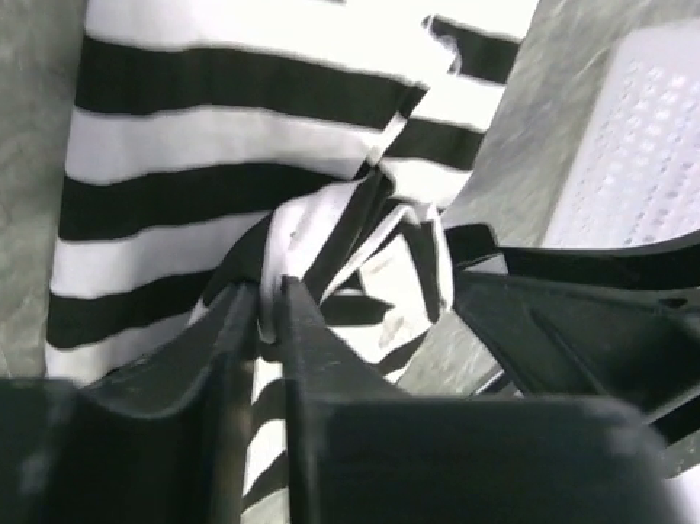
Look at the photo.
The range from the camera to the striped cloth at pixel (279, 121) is 0.181 meters.
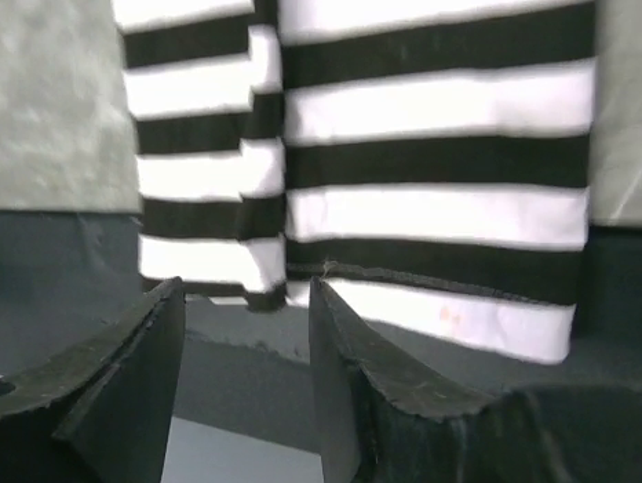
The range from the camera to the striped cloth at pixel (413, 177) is 0.197 meters.
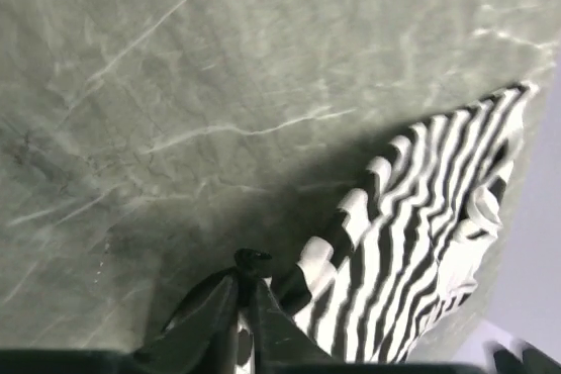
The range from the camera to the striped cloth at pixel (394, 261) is 0.366 meters.
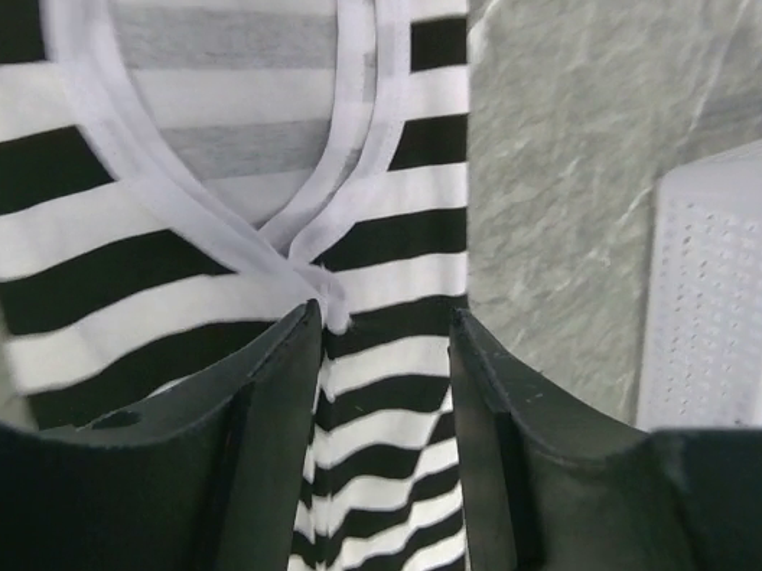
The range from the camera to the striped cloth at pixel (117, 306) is 0.196 meters.
